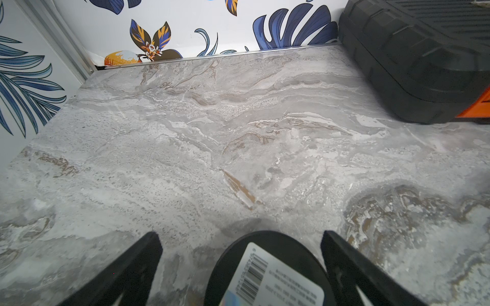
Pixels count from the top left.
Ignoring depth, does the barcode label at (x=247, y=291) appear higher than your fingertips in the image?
No.
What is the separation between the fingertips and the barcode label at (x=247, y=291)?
About 1.5in from the barcode label at (x=247, y=291).
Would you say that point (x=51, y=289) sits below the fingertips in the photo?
Yes.
